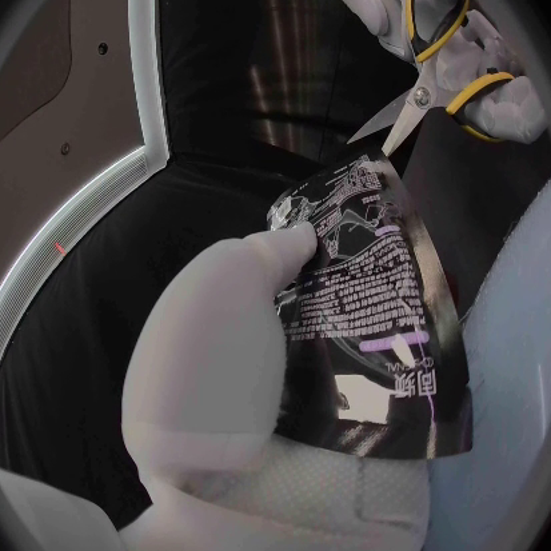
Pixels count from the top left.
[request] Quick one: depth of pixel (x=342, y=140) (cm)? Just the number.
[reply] 83.1
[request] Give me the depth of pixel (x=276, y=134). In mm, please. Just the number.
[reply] 926
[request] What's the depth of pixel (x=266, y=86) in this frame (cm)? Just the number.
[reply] 77.0
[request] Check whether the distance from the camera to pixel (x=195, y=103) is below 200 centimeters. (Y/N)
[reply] Y.
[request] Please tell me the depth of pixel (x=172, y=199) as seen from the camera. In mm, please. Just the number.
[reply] 988
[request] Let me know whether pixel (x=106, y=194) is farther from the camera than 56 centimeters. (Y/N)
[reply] Y.
